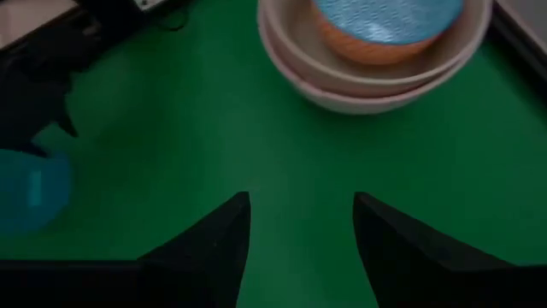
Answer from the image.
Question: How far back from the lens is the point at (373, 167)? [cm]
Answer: 29.1 centimetres.

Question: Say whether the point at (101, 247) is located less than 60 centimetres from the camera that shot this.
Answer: Yep.

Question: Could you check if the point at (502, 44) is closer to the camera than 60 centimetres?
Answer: Yep.

